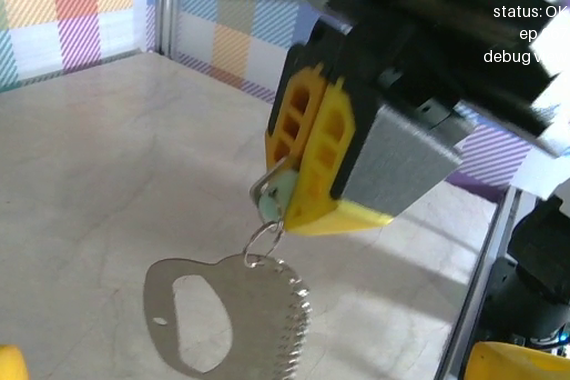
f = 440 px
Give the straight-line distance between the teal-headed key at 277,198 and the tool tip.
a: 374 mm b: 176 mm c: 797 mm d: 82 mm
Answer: d
